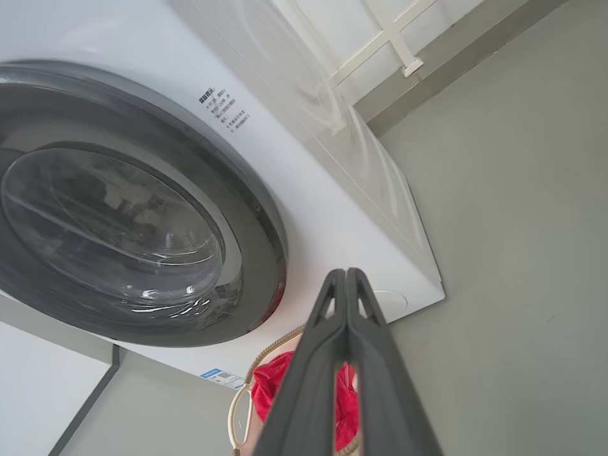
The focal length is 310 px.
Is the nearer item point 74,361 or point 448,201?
point 448,201

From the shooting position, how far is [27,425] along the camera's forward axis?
5.634 ft

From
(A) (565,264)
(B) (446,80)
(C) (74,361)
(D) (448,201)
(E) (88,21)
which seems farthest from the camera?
(C) (74,361)

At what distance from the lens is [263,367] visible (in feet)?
1.807

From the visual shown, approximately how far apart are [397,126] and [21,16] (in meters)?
1.088

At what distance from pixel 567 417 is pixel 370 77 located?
52.38 inches

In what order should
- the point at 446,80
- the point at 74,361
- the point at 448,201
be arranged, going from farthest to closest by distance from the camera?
the point at 74,361 > the point at 446,80 > the point at 448,201

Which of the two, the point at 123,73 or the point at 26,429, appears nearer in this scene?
the point at 123,73

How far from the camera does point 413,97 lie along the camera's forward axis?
1.136m

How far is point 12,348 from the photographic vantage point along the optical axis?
5.271 feet

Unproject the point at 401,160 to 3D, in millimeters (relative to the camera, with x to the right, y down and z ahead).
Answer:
(321, -222, 1013)

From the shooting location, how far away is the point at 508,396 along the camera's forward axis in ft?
1.329

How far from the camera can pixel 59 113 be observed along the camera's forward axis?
33.9 centimetres

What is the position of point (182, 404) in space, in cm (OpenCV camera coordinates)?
(-42.1, 60.6, 105.0)

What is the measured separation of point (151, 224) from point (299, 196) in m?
0.249

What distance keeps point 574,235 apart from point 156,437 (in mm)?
1335

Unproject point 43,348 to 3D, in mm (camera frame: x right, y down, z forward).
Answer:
(-1357, 626, 1647)

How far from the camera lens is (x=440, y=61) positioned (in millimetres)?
1085

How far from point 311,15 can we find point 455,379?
1.304m

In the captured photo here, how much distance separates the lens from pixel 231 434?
1.783ft

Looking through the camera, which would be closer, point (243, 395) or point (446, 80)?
point (243, 395)

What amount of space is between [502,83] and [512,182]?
431 mm

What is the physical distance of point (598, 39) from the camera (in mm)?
710
